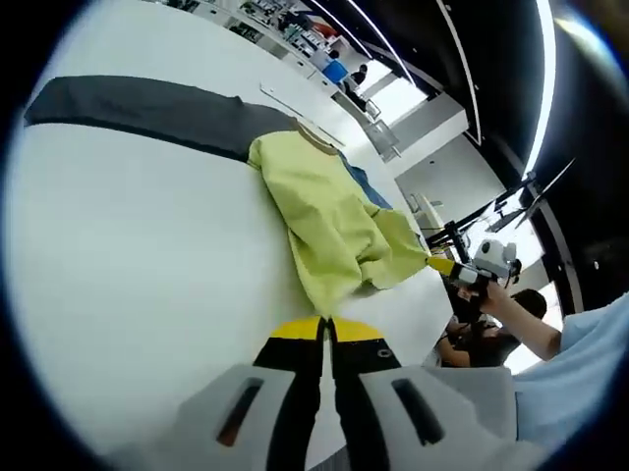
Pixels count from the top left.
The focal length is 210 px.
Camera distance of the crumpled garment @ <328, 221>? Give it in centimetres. 19.8 cm
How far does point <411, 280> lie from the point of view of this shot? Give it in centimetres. 40.7 cm
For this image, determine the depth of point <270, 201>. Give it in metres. 0.206 m
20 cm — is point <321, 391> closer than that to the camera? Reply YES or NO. YES
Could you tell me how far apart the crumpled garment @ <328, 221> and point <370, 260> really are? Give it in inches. 3.3 in
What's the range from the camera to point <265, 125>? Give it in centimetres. 27.3 cm
